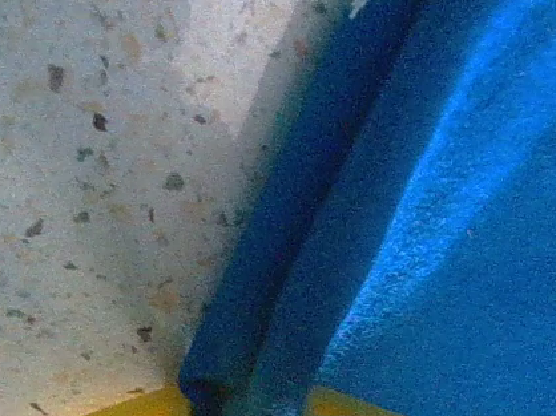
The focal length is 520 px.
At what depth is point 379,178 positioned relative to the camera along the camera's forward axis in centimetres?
6.9

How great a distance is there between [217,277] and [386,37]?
0.136ft

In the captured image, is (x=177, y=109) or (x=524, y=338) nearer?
(x=177, y=109)

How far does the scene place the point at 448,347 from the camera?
0.100m

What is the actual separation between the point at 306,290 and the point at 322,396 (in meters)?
0.021

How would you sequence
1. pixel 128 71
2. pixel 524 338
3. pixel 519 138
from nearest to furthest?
pixel 128 71, pixel 519 138, pixel 524 338

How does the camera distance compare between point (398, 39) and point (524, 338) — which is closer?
point (398, 39)

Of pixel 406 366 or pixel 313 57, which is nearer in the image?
pixel 313 57

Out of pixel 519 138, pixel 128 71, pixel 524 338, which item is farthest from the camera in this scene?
pixel 524 338

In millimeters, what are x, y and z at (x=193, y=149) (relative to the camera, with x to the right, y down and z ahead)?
(-11, -8, 68)

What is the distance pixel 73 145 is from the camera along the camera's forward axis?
6.1 cm

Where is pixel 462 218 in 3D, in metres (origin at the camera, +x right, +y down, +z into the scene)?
(0.030, 0.002, 0.088)

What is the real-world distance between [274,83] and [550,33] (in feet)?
0.130

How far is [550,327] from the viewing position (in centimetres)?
10.6

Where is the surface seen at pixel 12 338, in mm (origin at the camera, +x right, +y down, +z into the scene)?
(-38, 19, 70)

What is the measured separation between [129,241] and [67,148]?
1.6cm

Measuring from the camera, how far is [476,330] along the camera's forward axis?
0.331ft

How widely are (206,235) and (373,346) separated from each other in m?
0.039

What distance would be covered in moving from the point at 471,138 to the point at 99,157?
0.054 meters

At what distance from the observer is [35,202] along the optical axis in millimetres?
63

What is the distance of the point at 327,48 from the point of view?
0.222ft

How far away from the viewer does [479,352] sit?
0.104m

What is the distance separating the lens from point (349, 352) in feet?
0.304
